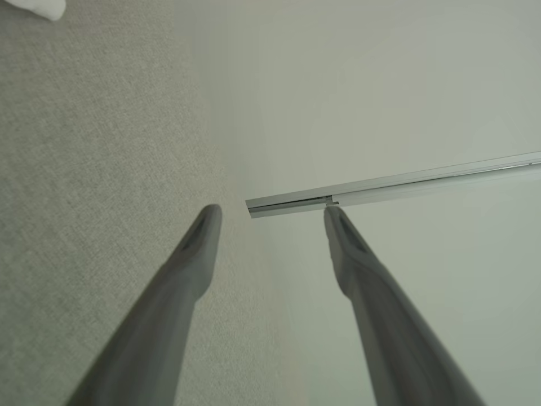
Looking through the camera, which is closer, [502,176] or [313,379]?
[502,176]

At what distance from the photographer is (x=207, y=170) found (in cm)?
32.4

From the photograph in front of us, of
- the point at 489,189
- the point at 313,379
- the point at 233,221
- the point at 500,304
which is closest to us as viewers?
the point at 233,221

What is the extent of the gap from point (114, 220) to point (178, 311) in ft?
0.46

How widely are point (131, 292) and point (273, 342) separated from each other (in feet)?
1.05

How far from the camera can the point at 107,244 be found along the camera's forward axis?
175mm

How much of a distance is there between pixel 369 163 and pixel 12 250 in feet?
2.27

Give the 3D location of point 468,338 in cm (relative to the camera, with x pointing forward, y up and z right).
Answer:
(92.5, -47.2, 68.9)

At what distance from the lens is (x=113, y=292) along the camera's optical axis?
0.571 feet

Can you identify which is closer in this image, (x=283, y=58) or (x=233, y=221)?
(x=233, y=221)

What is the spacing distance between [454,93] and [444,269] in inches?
20.29

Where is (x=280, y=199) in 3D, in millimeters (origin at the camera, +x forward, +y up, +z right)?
(787, 11, 30)

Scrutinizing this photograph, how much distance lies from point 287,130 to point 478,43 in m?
0.45

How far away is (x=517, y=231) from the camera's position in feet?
2.37

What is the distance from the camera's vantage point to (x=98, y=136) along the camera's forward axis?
0.18m

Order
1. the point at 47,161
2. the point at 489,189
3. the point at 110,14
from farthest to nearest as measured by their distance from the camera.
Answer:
the point at 489,189
the point at 110,14
the point at 47,161

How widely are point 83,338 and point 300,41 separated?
0.63m

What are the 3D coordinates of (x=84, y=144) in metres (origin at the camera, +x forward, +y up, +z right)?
(0.169, 0.036, -0.113)

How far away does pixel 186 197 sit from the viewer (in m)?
0.27

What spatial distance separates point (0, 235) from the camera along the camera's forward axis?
0.12 metres

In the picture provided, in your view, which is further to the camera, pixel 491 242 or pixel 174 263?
pixel 491 242

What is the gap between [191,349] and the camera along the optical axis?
9.19 inches

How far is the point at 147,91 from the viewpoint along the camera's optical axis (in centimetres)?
23.8
